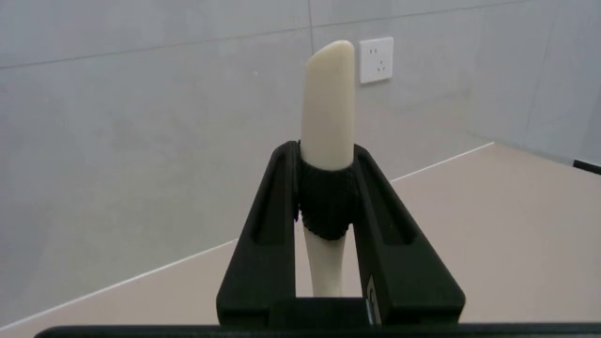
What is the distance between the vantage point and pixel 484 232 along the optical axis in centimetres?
52.7

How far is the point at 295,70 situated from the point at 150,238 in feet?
1.128

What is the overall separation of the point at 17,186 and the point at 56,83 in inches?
5.55

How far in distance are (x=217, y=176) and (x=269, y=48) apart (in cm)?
20.9

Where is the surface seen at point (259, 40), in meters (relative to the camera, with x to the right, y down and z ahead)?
(-0.056, -0.185, 0.431)

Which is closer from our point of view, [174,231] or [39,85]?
[39,85]

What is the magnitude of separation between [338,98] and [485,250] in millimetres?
524

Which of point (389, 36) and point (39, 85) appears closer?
point (39, 85)

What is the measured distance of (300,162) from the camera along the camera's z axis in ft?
0.310

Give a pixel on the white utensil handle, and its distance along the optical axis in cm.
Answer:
[328, 94], 8.5 cm

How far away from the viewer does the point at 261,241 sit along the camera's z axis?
0.243 ft

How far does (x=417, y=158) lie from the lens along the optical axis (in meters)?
0.670

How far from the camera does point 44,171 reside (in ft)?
1.260

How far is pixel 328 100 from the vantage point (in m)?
0.085

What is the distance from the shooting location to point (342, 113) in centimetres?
8.6

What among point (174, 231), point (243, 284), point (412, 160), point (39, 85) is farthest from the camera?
point (412, 160)

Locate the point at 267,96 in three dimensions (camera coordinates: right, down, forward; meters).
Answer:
(-0.049, -0.117, 0.469)

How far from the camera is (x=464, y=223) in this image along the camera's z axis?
0.544m
